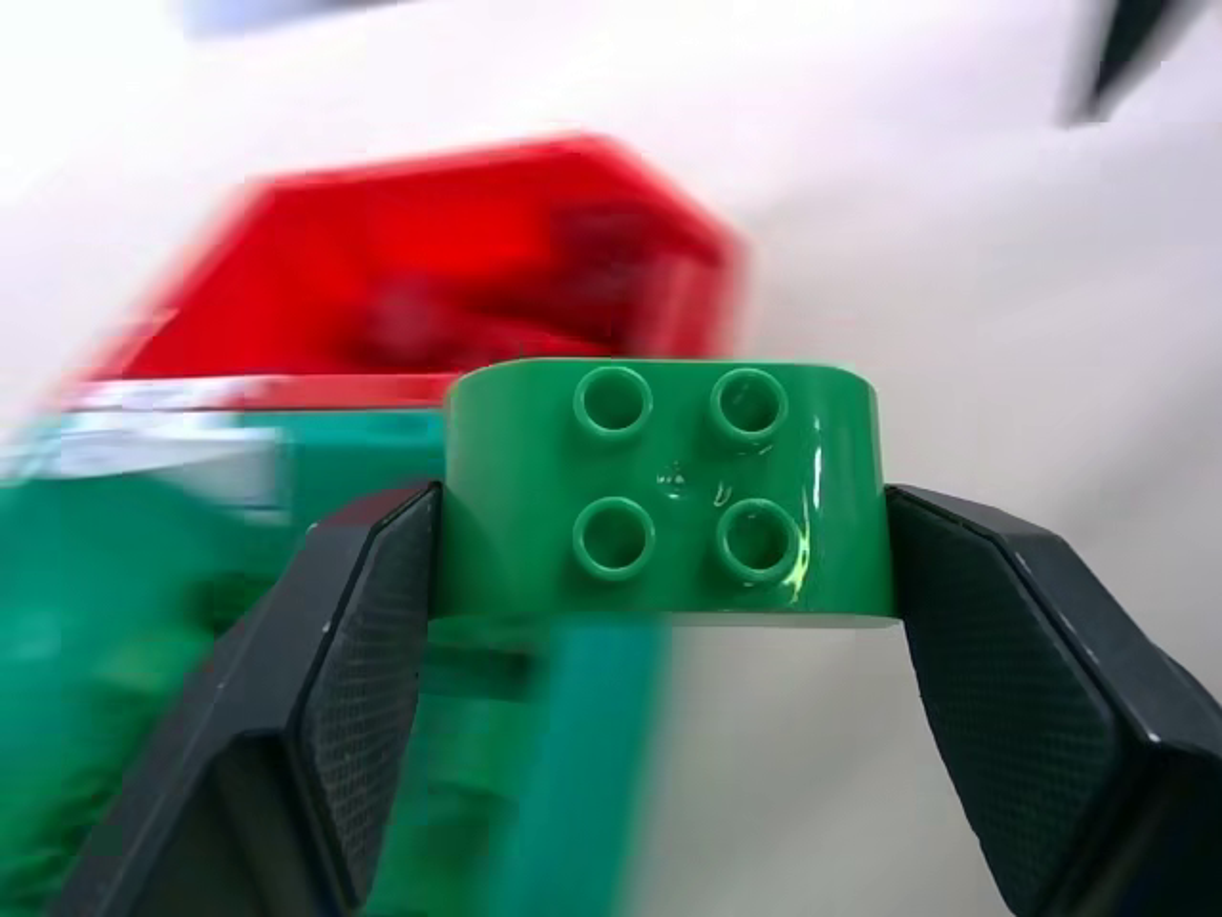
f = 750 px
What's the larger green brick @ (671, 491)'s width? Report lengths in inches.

Roughly 1.2 in.

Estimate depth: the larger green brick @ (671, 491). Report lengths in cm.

Roughly 9.1 cm.

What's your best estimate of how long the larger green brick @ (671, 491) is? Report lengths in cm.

Roughly 5.6 cm.

